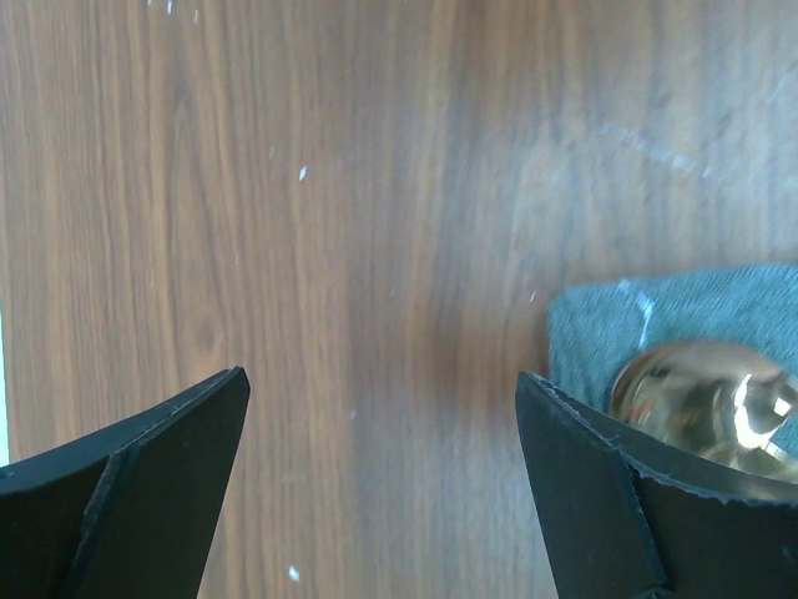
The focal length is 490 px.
What is the forward (approach-axis) distance from the jaw tips to the dark grey napkin near column 602, row 325?
Answer: 1.5cm.
gripper has to go left to reach the dark grey napkin near column 602, row 325?
A) Yes B) No
Answer: B)
